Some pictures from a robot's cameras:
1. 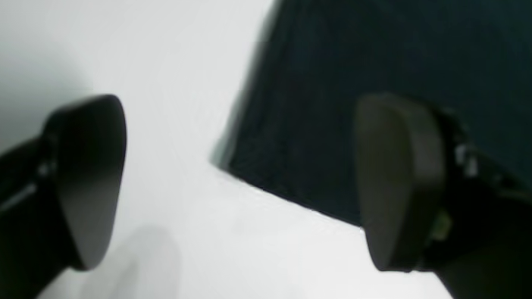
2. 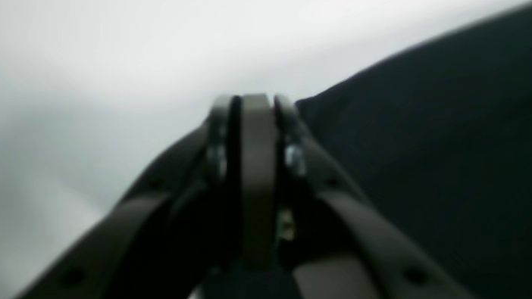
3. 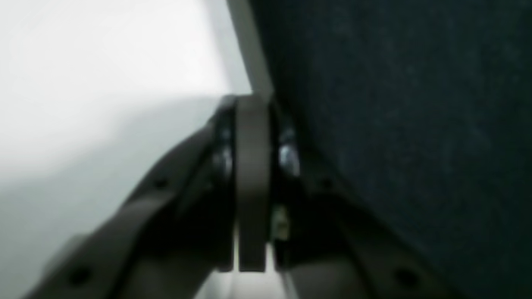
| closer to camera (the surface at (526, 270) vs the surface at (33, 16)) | the surface at (33, 16) |
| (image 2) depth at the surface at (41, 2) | 239 mm |
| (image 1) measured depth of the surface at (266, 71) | 229 mm |
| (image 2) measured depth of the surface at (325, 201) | 81 mm |
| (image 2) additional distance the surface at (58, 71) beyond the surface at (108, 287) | 175 mm |
